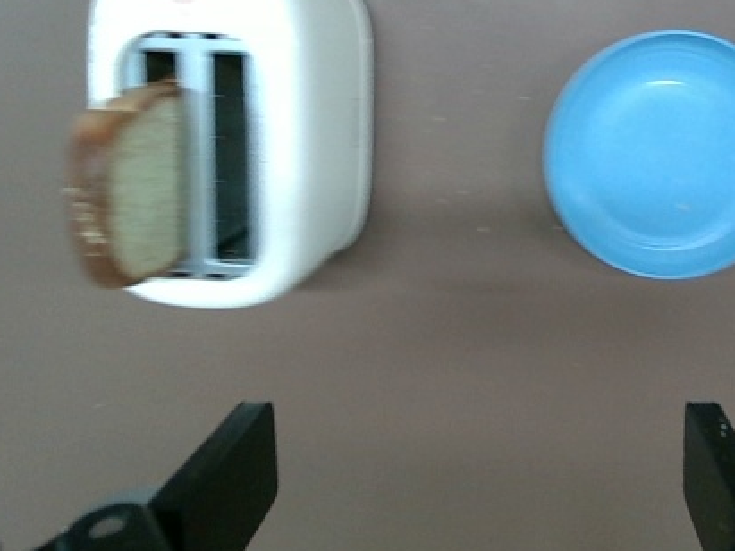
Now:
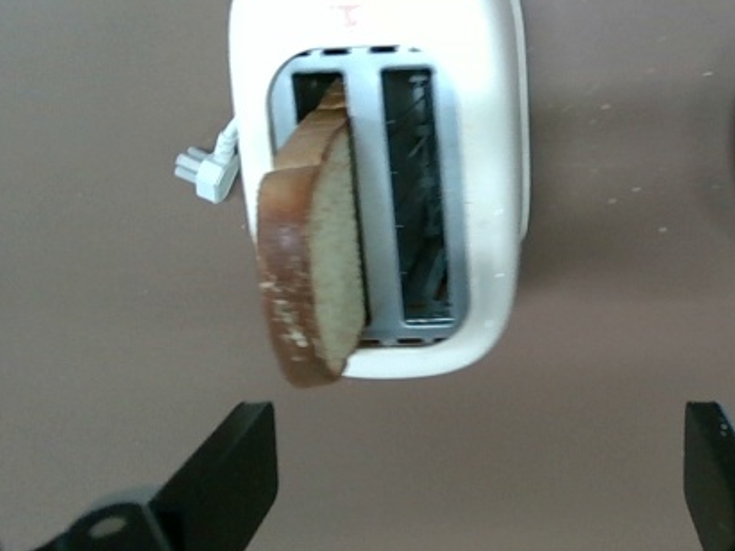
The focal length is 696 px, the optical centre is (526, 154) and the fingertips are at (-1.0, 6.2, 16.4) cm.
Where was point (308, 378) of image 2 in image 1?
[103, 277]
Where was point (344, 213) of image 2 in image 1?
[163, 160]
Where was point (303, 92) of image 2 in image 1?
[150, 67]
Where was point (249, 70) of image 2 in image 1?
[103, 44]
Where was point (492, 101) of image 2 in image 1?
[294, 83]
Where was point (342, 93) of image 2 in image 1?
[175, 68]
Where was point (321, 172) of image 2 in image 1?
[136, 118]
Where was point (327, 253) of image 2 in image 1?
[135, 181]
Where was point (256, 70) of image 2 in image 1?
[109, 44]
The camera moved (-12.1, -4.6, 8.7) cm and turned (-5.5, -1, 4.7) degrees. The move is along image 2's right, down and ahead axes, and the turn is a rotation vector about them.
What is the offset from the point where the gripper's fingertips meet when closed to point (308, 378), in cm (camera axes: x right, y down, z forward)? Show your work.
In image 1: (103, 277)
Lens distortion: small
With the camera's turn undone = (103, 277) rotated by (5.5, 1, -4.7) degrees = (134, 241)
Disparity in x = 134 − 308 = -174 px
Pixels from centre = 134 − 526 = -392 px
Depth = (focal length × move right − pixels from centre × move ahead) / disparity = (696 × (-12.1) − (-392) × 8.7) / (-174) = (-8421.6 − (-3410.4)) / (-174) = -5011.2 / (-174) = 28.8 cm
Right of the camera = (x − centre x) × depth / focal length = (308 − 526) × 28.8 / 696 = -9.0 cm
Down from the camera = (y − centre y) × depth / focal length = (378 − 154) × 28.8 / 696 = 9.3 cm
From the fingertips = (right, down, depth) − fingertips = (-9.0, 9.3, 28.8) − (-1.0, 6.2, 16.4) = (-8.0, 3.1, 12.4) cm
Between the fingers? no
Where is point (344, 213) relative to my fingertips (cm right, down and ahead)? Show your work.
In image 1: (163, 160)
Lens distortion: small
With the camera's turn undone = (163, 160) rotated by (5.5, 1, -4.7) degrees = (177, 122)
Disparity in x = 177 − 344 = -167 px
Pixels from centre = 177 − 526 = -349 px
Depth = (focal length × move right − pixels from centre × move ahead) / disparity = (696 × (-12.1) − (-349) × 8.7) / (-167) = (-8421.6 − (-3036.3)) / (-167) = -5385.3 / (-167) = 32.2 cm
Right of the camera = (x − centre x) × depth / focal length = (344 − 526) × 32.2 / 696 = -8.4 cm
Down from the camera = (y − centre y) × depth / focal length = (213 − 154) × 32.2 / 696 = 2.7 cm
From the fingertips = (right, down, depth) − fingertips = (-8.4, 2.7, 32.2) − (-1.0, 6.2, 16.4) = (-7.4, -3.5, 15.8) cm
Between the fingers? no
